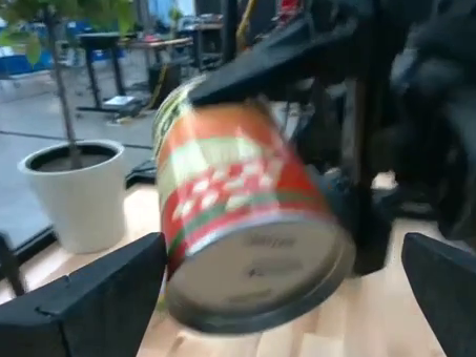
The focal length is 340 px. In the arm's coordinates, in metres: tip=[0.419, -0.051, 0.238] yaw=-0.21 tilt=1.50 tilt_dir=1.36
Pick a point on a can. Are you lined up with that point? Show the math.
Can: at (260, 244)
Going straight down, the gripper lands at: (286, 247)
Error right in the image ≈ -0.009 m
Error up in the image ≈ -0.004 m
Image right, in the arm's axes = (cos(yaw), sin(yaw)) = (cos(-0.21), sin(-0.21)) = (0.978, -0.208)
Image up, in the arm's axes = (-sin(yaw), cos(yaw)) = (0.208, 0.978)
Move = error right × image right + error up × image up = -0.009 × (0.978, -0.208) + (-0.004) × (0.208, 0.978) = (-0.010, -0.002) m
Goal = tip + move = (0.419, -0.051) + (-0.010, -0.002) = (0.409, -0.053) m
Length of the move = √((-0.010)² + (-0.002)²) = 0.010 m
Lined up (within 0.02 m)? 0.010 < 0.02, so yes
